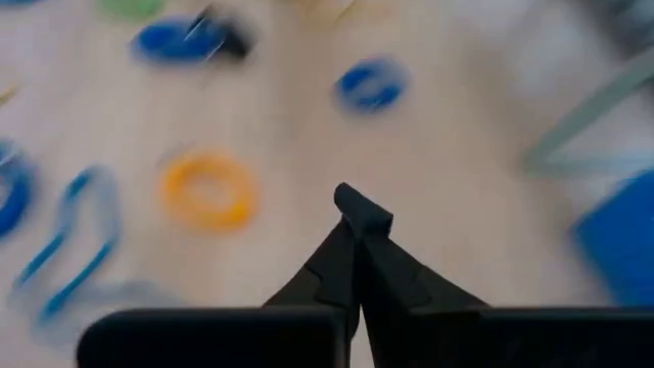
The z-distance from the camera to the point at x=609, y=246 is 9 inches.
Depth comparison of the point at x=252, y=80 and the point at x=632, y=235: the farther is the point at x=252, y=80.
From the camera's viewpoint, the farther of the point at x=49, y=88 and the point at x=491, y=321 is the point at x=49, y=88.
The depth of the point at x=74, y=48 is 10 inches.
